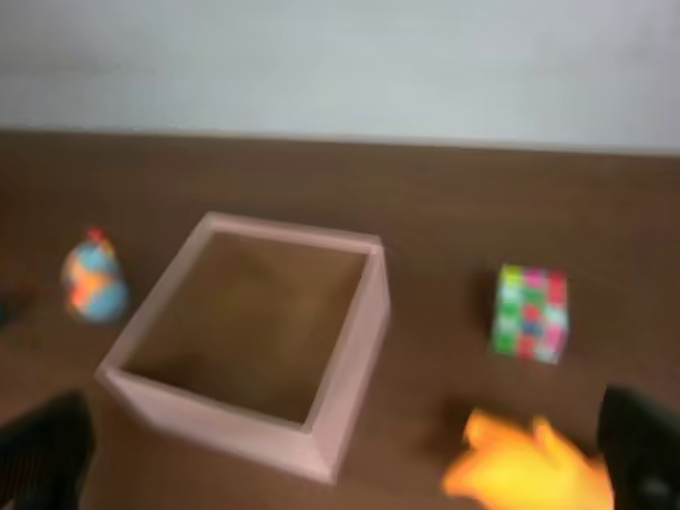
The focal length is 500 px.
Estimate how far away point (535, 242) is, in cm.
56.1
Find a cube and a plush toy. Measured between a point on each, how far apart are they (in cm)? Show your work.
Cube: at (532, 288), depth ≈ 45.2 cm
Plush toy: at (97, 290), depth ≈ 55.3 cm
Difference across the image ≈ 44.5 cm
Depth difference = 55.3 - 45.2 = 10.1 cm
Total distance = √(difference across the image² + depth difference²) = √(44.5² + 10.1²) = 45.6 cm
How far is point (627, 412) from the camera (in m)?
0.085
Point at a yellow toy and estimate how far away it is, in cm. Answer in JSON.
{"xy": [523, 472], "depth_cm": 34.2}
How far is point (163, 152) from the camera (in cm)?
80.6
